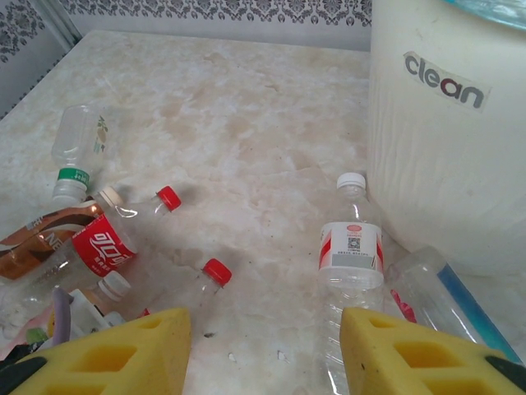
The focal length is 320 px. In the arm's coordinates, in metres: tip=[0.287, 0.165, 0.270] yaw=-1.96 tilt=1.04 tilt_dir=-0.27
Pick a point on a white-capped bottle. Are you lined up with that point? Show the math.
White-capped bottle: at (351, 247)
Spot straight below the gripper: (315, 384)
Gap right in the picture ~ 0.047 m
Gap up in the picture ~ 0.110 m
Picture right, in the arm's axes = (cos(yaw), sin(yaw)) = (cos(-1.96), sin(-1.96)) = (-0.379, -0.925)
Picture up, in the arm's axes = (-sin(yaw), cos(yaw)) = (0.925, -0.379)
Move = gap right * picture right + gap up * picture up = 0.047 * (-0.379, -0.925) + 0.110 * (0.925, -0.379) = (0.084, -0.085) m
Target = tip + move = (0.287, 0.165) + (0.084, -0.085) = (0.371, 0.080) m
Distance to move = sqrt(0.084**2 + (-0.085)**2) = 0.120 m
Lined up (within 0.02 m)? 0.120 >= 0.02, so no
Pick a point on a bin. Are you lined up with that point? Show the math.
Bin: at (444, 148)
Spot straight below the gripper: (315, 384)
Gap right in the picture ~ 0.101 m
Gap up in the picture ~ 0.116 m
Picture right, in the arm's axes = (cos(yaw), sin(yaw)) = (cos(-1.96), sin(-1.96)) = (-0.379, -0.925)
Picture up, in the arm's axes = (-sin(yaw), cos(yaw)) = (0.925, -0.379)
Move = gap right * picture right + gap up * picture up = 0.101 * (-0.379, -0.925) + 0.116 * (0.925, -0.379) = (0.069, -0.137) m
Target = tip + move = (0.287, 0.165) + (0.069, -0.137) = (0.356, 0.028) m
Distance to move = sqrt(0.069**2 + (-0.137)**2) = 0.153 m
Lined up (within 0.02 m)? 0.153 >= 0.02, so no
